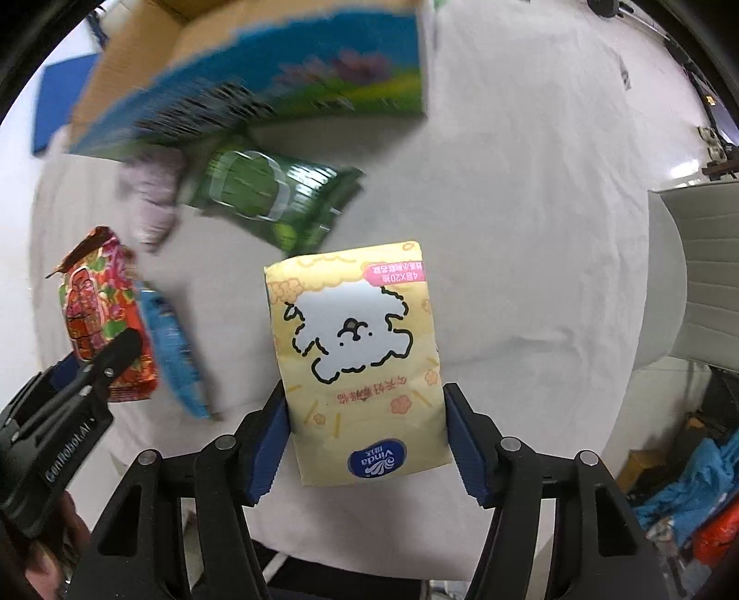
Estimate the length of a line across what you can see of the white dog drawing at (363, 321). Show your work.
Actual size ≈ 4.6 cm
Edges: (292, 345), (407, 307)
Size in pixels = √((407 − 292)² + (345 − 307)²) = 121 px
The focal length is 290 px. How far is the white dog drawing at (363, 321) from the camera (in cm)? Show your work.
Distance = focal length × actual size / size in pixels = 290 × 4.6 / 121 = 11.0 cm
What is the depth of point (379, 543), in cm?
21.4
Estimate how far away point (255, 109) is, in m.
0.164
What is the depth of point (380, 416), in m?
0.104
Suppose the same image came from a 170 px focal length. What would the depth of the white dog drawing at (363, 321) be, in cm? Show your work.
Distance = focal length × actual size / size in pixels = 170 × 4.6 / 121 = 6.5 cm
